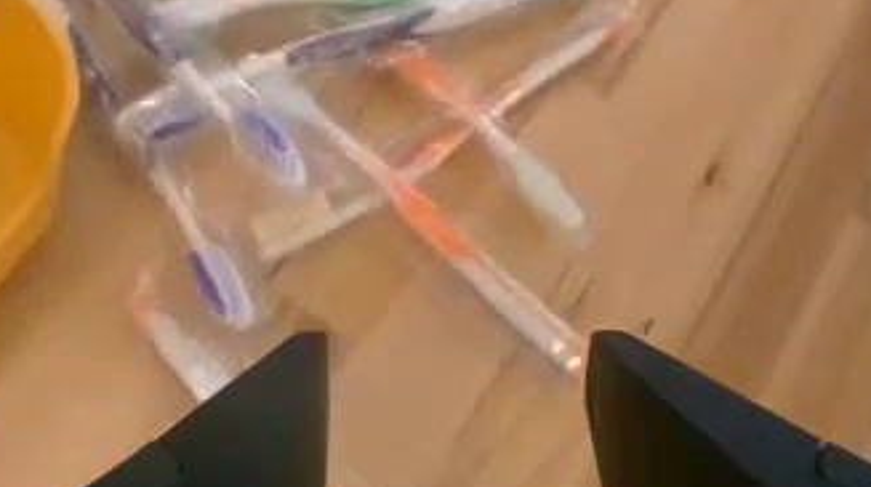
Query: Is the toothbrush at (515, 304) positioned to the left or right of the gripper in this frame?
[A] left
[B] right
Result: B
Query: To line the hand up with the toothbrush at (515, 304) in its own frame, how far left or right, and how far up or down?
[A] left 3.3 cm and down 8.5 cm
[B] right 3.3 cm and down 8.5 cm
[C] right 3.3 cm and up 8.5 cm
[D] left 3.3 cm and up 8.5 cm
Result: B
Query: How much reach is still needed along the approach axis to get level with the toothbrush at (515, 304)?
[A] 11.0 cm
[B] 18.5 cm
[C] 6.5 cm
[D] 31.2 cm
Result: B
